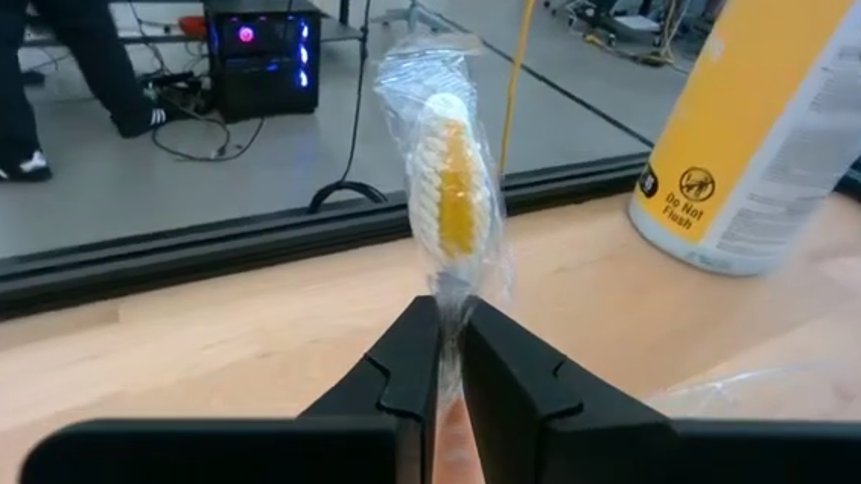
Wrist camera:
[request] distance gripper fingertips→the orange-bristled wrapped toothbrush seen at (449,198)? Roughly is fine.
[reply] 1 inch
